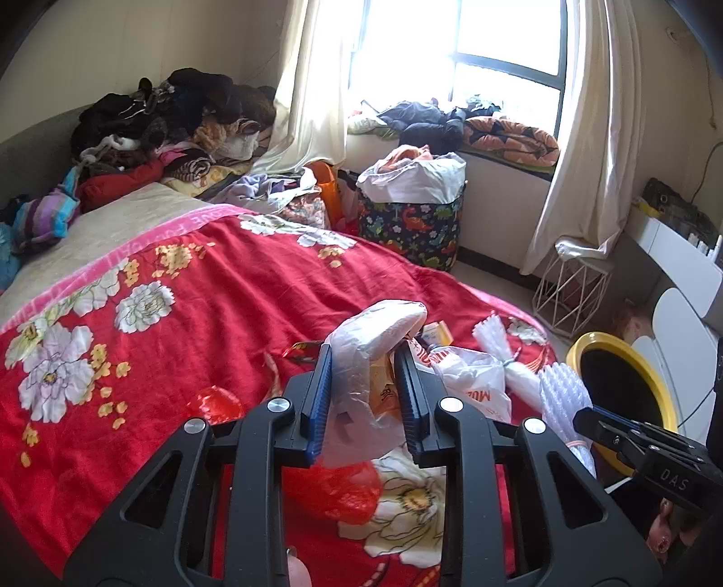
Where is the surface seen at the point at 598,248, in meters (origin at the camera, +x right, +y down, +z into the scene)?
(1.057, -0.173, 0.891)

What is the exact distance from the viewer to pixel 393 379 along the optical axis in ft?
0.33

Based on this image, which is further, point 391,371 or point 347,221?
point 347,221

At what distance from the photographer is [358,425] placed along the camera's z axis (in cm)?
9.6

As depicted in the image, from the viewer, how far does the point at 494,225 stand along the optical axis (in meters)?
1.41

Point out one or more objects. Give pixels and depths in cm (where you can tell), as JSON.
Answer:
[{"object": "dinosaur-print basket", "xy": [411, 221], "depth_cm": 118.0}, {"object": "white wire stool", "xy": [574, 284]}, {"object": "red flowered blanket", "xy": [180, 325], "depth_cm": 29.8}, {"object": "crumpled white plastic bag", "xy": [366, 361], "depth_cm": 9.6}, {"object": "red plastic bag", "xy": [334, 492], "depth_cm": 15.3}]

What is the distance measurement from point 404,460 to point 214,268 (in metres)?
0.38

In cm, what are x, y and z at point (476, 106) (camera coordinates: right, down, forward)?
(68.2, -107.3, 128.9)

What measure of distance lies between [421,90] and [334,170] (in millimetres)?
1047

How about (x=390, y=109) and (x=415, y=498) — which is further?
(x=390, y=109)

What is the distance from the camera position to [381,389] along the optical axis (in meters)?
0.10

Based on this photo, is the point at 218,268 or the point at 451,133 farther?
the point at 451,133

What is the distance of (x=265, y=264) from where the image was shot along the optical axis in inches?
16.83

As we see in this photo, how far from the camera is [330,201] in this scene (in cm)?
158.3

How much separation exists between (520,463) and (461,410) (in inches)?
0.97

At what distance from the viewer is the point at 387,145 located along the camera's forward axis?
1.53 meters

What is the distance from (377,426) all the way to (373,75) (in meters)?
2.56

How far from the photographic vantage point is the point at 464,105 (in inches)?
53.32
